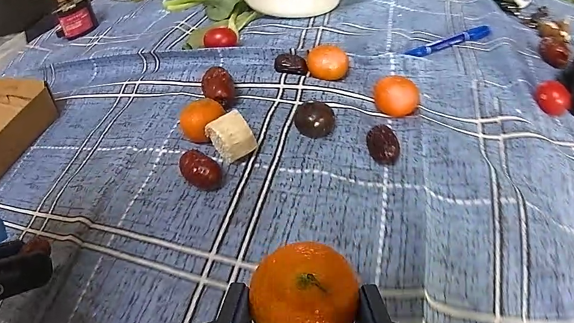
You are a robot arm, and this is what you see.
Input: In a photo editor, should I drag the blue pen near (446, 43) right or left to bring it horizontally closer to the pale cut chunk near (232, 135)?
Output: Left.
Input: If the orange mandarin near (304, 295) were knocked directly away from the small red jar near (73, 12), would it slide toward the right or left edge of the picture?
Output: Right.
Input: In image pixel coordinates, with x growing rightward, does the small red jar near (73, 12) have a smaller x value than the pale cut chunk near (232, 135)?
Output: Yes.
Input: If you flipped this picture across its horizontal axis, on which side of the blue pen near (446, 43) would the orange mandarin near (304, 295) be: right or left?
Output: Left.
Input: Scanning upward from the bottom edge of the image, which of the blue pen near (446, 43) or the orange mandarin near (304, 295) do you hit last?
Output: The blue pen.
